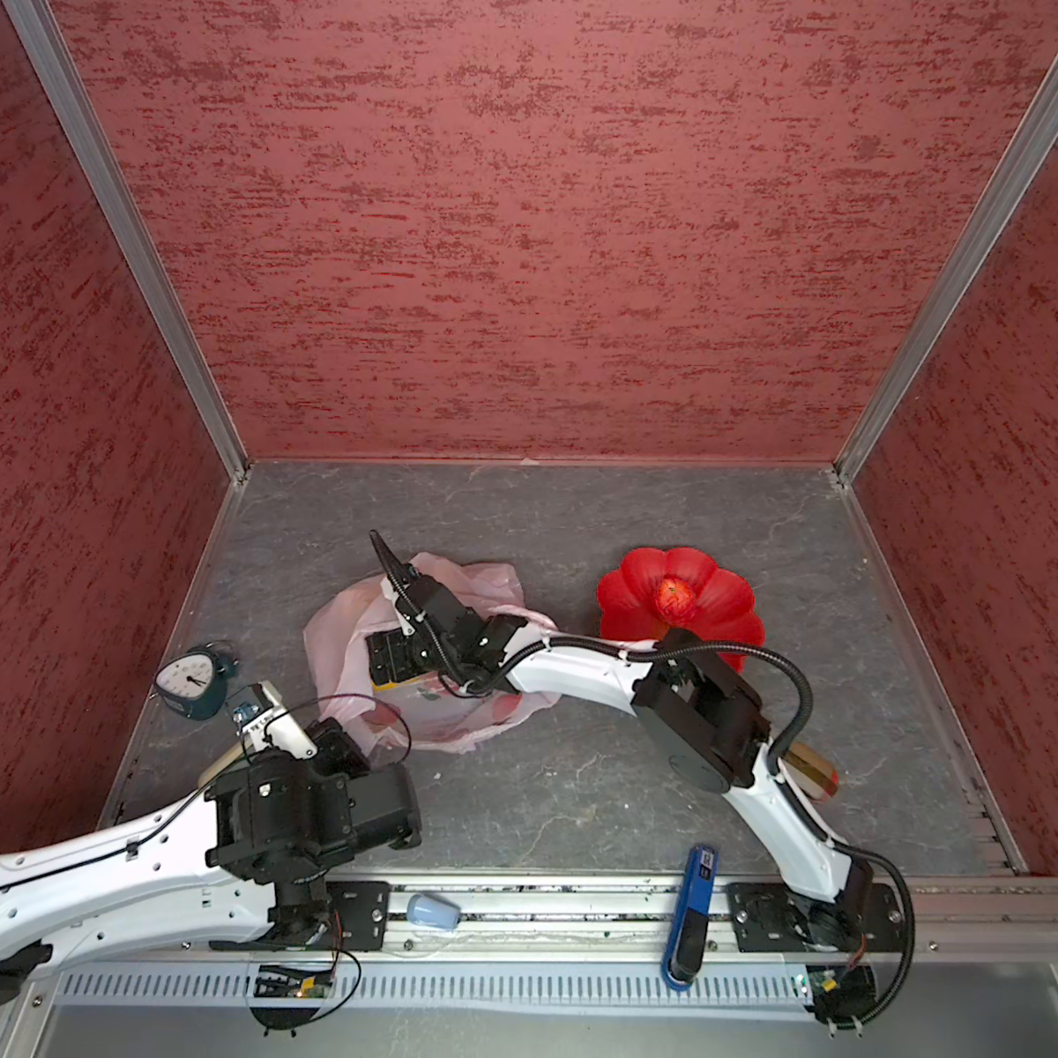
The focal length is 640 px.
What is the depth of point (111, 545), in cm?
88.6
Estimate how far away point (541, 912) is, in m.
0.769
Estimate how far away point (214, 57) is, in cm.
75.9
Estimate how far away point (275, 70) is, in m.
0.762
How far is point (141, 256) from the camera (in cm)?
92.8
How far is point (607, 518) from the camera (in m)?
1.161
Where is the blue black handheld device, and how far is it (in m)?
(685, 948), 0.694 m
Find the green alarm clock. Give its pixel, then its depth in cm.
(192, 682), 90.3 cm
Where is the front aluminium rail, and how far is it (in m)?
(502, 919), 0.767 m
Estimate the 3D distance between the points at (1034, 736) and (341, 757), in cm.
86.9
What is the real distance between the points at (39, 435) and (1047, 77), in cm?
128.6
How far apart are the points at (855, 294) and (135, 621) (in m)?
1.208
